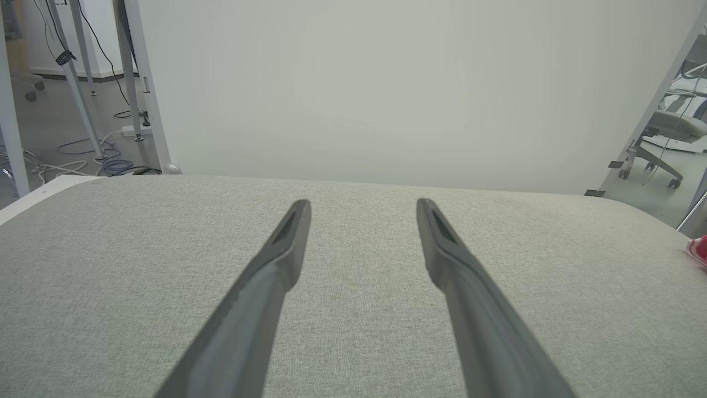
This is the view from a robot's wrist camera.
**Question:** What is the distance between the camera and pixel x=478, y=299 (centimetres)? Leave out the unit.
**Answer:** 6.6

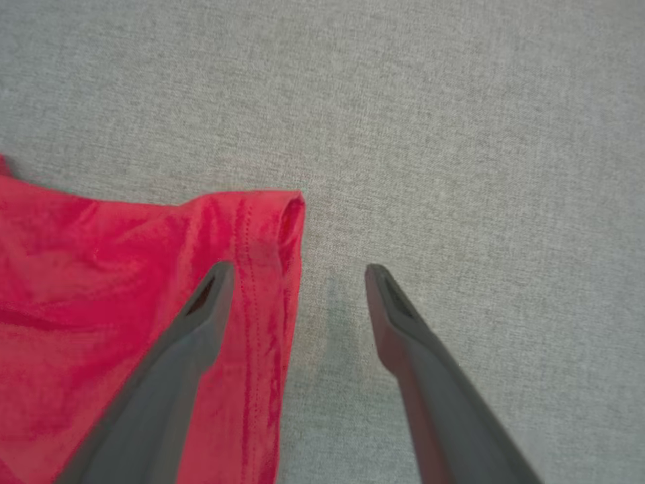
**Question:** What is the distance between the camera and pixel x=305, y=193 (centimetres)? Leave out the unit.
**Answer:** 15.8

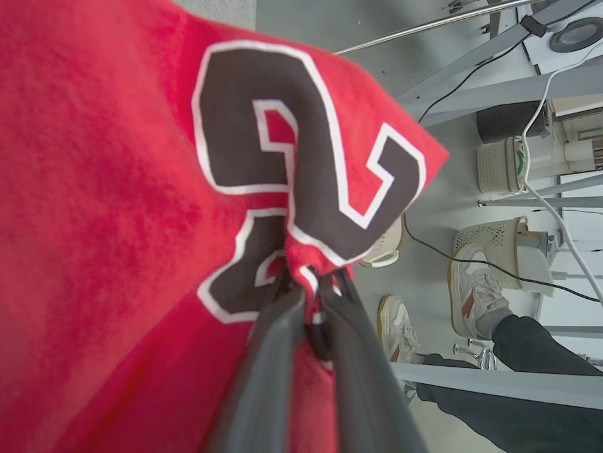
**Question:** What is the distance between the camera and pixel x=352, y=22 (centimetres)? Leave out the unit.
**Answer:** 109.7

